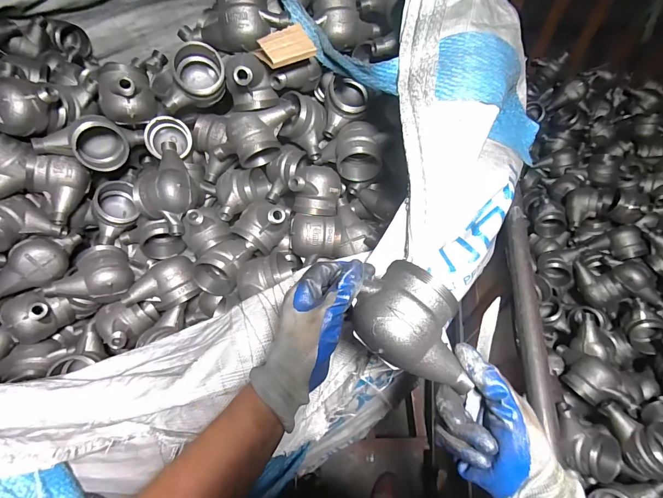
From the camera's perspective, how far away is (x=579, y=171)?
3.513 ft

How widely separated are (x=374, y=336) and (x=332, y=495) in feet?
3.29

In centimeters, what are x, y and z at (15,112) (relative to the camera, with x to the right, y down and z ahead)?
(-45.9, -19.8, 51.0)

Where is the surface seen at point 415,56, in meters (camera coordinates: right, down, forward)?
(0.109, -0.251, 0.456)

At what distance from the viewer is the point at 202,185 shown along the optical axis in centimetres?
68.1

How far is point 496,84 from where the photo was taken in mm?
424

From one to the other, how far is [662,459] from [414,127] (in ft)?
2.26

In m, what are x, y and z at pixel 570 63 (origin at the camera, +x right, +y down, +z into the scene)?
(0.805, -0.624, 1.180)

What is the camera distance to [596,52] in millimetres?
1183

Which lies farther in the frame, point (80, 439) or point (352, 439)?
point (352, 439)

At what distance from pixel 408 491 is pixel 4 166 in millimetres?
1223

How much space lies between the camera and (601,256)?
92.6cm

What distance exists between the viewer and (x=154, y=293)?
1.988ft

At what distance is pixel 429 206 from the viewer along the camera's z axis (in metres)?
0.43

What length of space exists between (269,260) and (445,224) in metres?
0.28

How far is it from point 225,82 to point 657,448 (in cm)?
99.0

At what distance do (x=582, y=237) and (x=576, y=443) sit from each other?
571 mm

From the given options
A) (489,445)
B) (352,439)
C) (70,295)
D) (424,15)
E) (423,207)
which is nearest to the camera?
(489,445)

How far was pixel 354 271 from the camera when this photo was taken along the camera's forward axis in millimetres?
317

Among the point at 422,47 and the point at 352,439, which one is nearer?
the point at 422,47

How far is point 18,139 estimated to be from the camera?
555 millimetres

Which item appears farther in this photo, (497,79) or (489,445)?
(497,79)

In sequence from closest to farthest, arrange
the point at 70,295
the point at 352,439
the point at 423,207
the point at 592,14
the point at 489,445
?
1. the point at 489,445
2. the point at 423,207
3. the point at 70,295
4. the point at 352,439
5. the point at 592,14
